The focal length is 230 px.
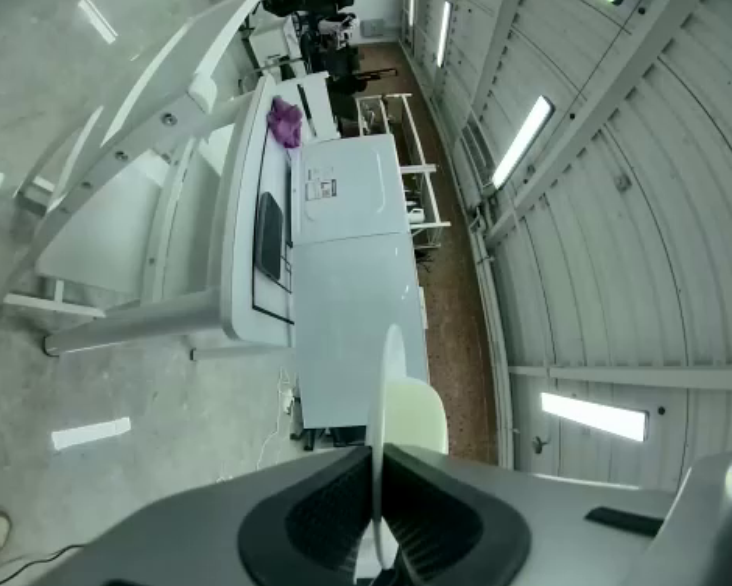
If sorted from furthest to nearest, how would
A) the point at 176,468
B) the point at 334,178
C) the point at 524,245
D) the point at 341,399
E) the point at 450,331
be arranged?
1. the point at 450,331
2. the point at 524,245
3. the point at 176,468
4. the point at 334,178
5. the point at 341,399

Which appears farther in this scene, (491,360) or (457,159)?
(457,159)

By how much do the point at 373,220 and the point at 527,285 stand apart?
3.09 m

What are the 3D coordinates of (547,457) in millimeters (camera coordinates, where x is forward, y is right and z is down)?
(2078, 2348, 2014)

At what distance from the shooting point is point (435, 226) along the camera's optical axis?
3.04m

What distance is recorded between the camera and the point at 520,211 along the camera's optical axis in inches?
102.59

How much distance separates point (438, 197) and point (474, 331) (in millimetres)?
2305

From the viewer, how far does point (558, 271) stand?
7.059 feet

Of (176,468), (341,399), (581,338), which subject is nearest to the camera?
(341,399)

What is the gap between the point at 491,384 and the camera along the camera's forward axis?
10.168 ft

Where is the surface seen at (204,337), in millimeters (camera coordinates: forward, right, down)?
(1167, -910, 223)

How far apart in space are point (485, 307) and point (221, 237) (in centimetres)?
354.0

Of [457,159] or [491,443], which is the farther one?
[457,159]

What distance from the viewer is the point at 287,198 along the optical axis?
51.0cm

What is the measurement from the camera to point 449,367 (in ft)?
10.49

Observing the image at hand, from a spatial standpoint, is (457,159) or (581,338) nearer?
(581,338)

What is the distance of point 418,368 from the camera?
40.4 cm

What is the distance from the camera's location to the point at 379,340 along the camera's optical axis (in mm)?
420

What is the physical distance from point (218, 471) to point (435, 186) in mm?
4567

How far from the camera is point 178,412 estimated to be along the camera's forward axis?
846mm

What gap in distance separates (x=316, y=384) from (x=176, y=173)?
58.1 centimetres

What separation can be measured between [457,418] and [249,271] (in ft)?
11.76

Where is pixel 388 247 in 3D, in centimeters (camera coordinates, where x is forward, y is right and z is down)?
(46.1, 4.4, -9.0)
